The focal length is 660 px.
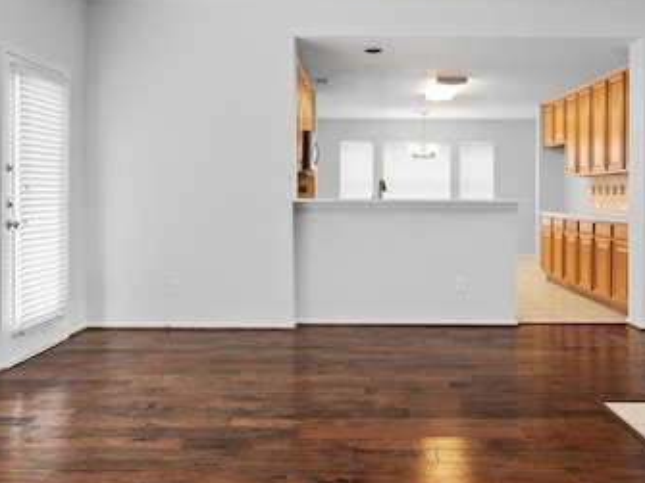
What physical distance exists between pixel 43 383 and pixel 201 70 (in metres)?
2.69

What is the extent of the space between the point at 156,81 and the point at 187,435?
3239 mm

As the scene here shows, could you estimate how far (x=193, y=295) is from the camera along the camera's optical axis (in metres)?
5.52

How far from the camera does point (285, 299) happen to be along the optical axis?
5498 millimetres

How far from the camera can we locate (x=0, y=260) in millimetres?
4215

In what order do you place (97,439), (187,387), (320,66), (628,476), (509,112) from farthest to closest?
(509,112) → (320,66) → (187,387) → (97,439) → (628,476)

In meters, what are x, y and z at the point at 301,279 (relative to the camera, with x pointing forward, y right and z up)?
(5.73, -0.18, -0.32)

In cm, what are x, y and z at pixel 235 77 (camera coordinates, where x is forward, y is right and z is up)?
(535, -71, 136)

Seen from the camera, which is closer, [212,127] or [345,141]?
[212,127]

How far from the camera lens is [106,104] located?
5400 mm

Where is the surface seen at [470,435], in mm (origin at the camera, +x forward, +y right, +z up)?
(3053, 683, -883)

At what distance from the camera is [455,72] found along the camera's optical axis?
7.31 m

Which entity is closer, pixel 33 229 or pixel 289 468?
pixel 289 468

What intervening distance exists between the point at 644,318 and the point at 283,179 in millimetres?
3181

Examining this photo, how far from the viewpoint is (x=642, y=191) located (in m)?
5.32

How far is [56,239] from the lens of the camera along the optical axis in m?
4.96

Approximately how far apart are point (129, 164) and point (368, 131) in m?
7.36

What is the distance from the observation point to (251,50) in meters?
5.34

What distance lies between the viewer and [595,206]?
8.21 meters

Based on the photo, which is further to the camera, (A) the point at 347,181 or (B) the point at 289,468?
(A) the point at 347,181

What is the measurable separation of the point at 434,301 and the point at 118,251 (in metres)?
2.68

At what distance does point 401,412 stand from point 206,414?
0.98 m

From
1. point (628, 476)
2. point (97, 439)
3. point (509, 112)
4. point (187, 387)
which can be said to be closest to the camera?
point (628, 476)
